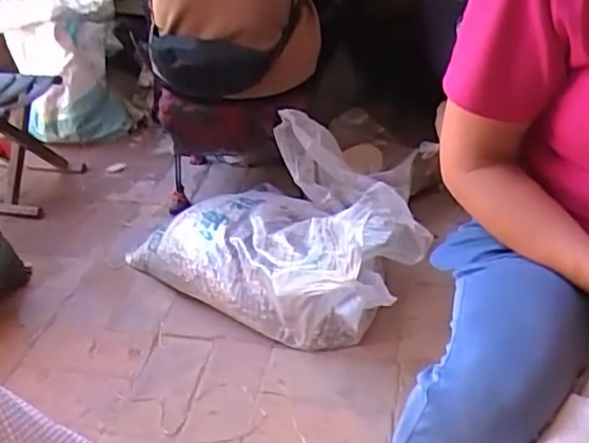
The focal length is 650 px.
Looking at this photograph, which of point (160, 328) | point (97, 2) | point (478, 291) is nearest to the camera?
point (478, 291)

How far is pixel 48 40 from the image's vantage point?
160.1cm

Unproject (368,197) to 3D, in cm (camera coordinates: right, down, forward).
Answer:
(13.0, -4.2, 113.9)

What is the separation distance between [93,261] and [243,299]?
39.4cm

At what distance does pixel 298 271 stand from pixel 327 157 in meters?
0.270

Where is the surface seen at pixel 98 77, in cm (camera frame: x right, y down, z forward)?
(-51.3, -37.6, 170.1)

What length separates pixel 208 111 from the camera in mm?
1344

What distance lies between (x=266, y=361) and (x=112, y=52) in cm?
102.7

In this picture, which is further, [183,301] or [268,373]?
[183,301]

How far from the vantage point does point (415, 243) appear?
1.228 meters

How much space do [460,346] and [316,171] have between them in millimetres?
775

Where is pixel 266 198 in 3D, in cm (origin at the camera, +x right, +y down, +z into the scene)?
(-5.9, -4.7, 134.9)

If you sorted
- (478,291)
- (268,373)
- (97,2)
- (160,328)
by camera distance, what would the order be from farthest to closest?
(97,2) → (160,328) → (268,373) → (478,291)

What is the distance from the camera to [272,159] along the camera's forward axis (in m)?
1.551

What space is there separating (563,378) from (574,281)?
0.388 ft

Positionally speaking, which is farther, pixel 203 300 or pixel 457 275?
pixel 203 300

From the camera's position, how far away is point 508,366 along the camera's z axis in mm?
543

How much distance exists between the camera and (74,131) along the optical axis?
169.7 cm

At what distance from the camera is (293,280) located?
1.135 metres

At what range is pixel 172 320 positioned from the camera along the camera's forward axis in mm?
1270

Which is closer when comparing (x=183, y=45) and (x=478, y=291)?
(x=478, y=291)

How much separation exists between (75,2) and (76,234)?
1.921 ft

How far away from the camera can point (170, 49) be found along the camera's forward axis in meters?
1.190
